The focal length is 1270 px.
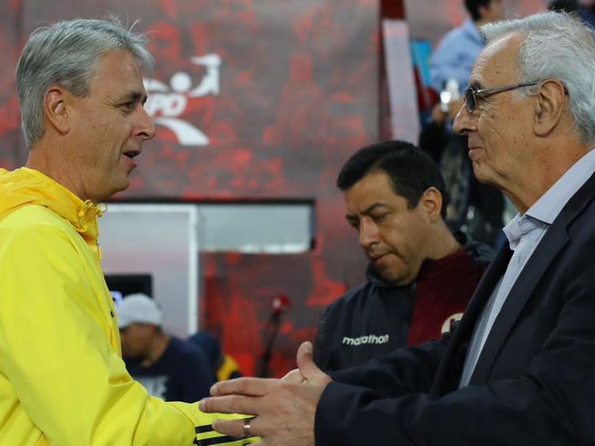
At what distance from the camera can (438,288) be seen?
427cm

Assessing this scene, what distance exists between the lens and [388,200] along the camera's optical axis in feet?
15.2

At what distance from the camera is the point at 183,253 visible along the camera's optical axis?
1022 centimetres

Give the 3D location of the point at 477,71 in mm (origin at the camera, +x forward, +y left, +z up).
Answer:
(3013, -428, 360)

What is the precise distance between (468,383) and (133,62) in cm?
114

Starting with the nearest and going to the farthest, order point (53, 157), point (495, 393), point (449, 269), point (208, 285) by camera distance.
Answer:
point (495, 393)
point (53, 157)
point (449, 269)
point (208, 285)

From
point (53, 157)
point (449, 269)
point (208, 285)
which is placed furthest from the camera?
point (208, 285)

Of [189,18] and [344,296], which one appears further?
[189,18]

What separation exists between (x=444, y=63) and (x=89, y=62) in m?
5.55

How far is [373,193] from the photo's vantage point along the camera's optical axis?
464cm

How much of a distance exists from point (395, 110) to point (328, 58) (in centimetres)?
259

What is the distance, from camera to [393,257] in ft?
14.9

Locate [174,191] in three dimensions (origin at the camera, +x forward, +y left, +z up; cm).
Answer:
(1041, 100, 26)

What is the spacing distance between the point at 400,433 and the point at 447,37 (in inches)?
248

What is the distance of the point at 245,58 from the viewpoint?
416 inches

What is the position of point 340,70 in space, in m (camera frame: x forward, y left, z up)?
(10.57, -0.35, 1.27)

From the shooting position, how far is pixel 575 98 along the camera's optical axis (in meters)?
2.84

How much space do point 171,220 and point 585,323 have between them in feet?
26.4

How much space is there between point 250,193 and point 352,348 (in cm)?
609

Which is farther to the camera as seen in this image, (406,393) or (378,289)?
(378,289)

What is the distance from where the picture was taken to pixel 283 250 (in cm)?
1051

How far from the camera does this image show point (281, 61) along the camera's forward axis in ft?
34.8

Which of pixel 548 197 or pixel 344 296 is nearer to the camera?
pixel 548 197
